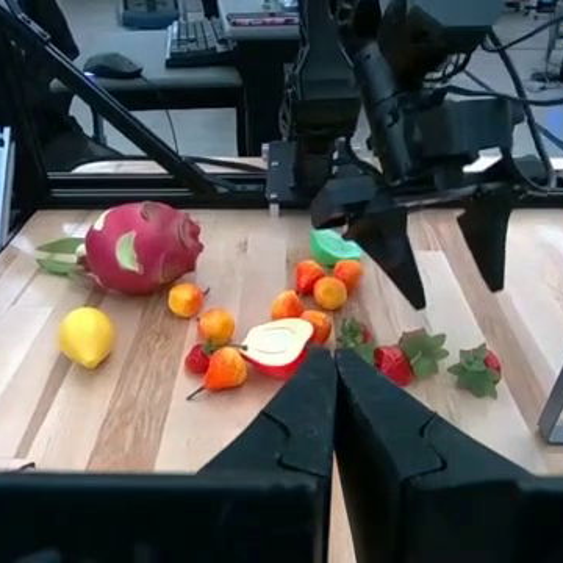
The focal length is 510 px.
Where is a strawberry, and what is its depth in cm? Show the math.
Location: (387, 352)
Edge pixels: (380, 345), (405, 385)
Span in pixels = sqrt((405 - 380)**2 + (385 - 345)**2) = 47 px
Actual span ~ 3.5 cm
Distance = focal length * actual span / span in pixels = 510 * 3.5 / 47 = 38.0 cm
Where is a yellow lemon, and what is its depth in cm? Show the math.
Location: (85, 329)
Edge pixels: (66, 316), (106, 356)
Span in pixels = sqrt((106 - 66)**2 + (356 - 316)**2) = 57 px
Actual span ~ 4.5 cm
Distance = focal length * actual span / span in pixels = 510 * 4.5 / 57 = 40.3 cm
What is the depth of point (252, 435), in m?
0.067
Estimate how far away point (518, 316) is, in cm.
47.3
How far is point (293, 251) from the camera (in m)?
0.573
